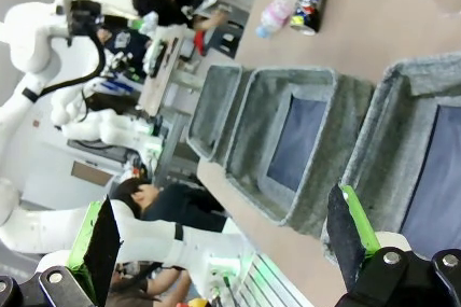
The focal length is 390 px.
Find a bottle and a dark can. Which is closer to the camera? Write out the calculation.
Bottle: pixel (279, 11), depth ≈ 86.8 cm
Dark can: pixel (305, 19), depth ≈ 71.6 cm
Comparison: 71.6 < 86.8
Answer: dark can
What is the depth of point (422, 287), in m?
0.083
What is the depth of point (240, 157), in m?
0.740
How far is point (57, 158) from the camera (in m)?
4.830
